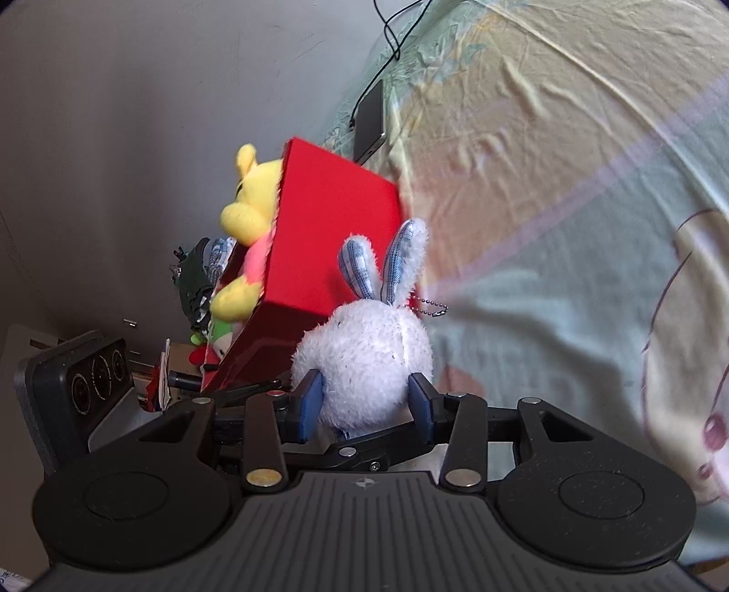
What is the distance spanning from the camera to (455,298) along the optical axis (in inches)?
9.75

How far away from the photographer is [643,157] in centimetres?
13.3

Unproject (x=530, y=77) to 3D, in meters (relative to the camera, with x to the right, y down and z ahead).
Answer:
(0.138, -0.186, 0.220)

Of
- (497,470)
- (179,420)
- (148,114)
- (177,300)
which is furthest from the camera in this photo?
(177,300)

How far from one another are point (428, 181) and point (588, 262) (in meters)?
0.193

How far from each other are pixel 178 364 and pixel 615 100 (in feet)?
4.883

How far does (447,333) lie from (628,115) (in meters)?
0.202

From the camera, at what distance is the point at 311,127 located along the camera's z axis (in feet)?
2.390

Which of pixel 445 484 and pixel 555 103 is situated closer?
pixel 445 484

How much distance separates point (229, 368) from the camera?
304mm

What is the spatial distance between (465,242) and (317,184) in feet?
0.454

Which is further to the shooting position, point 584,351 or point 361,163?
point 361,163

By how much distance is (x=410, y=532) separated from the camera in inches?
1.69

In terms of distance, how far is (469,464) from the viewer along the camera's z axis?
0.060m

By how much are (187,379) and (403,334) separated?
3.661 ft

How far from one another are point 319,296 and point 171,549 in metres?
0.206

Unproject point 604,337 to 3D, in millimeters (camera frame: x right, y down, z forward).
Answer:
(120, 21, 142)

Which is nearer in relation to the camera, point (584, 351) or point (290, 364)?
point (584, 351)

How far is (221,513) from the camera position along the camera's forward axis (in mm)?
44

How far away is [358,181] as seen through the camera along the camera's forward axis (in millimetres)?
331

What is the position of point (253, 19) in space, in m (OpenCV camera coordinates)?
(-0.224, -0.544, 0.474)

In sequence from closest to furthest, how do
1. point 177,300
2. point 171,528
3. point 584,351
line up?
point 171,528 → point 584,351 → point 177,300

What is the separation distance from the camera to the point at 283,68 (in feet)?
1.923
